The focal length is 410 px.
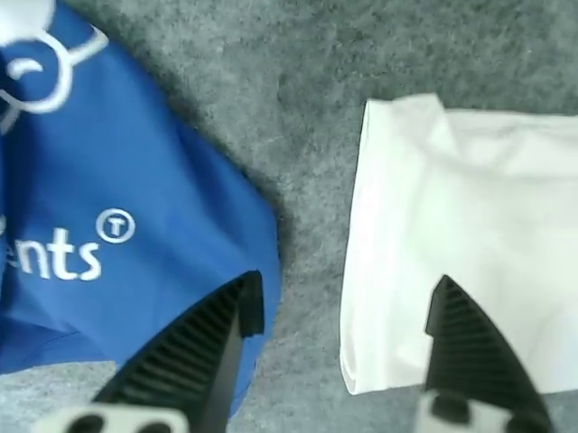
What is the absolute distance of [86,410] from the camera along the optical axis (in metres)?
0.073

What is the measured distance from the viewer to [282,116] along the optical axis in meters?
0.156

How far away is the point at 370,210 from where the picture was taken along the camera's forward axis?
17.6 cm

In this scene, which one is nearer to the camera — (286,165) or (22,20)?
(22,20)

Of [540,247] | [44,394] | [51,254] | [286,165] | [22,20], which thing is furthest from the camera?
[44,394]

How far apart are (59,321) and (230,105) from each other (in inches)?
4.12

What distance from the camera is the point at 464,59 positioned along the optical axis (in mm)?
152

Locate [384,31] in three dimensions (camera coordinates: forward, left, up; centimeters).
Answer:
(14.6, -3.5, 6.7)

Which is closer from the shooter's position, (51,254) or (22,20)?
(22,20)

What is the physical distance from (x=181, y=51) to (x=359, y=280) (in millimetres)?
123

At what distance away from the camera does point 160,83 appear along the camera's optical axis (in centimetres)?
15.1

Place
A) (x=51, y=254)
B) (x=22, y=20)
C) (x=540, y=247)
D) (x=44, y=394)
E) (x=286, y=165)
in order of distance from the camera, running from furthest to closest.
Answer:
(x=44, y=394), (x=540, y=247), (x=286, y=165), (x=51, y=254), (x=22, y=20)

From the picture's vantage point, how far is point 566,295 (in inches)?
7.81

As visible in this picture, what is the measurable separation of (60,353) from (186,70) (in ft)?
0.472

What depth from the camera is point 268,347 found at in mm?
207

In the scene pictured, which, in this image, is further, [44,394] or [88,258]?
[44,394]

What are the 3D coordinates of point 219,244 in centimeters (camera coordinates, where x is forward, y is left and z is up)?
(15.1, 2.5, -1.0)

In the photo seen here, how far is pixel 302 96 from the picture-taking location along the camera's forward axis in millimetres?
154

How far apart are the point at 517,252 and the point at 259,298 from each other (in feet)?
0.432

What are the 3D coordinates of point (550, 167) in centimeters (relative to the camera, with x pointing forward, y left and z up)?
(17.1, -11.0, 2.1)

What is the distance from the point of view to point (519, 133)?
16.4 centimetres

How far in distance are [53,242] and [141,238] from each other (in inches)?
1.13
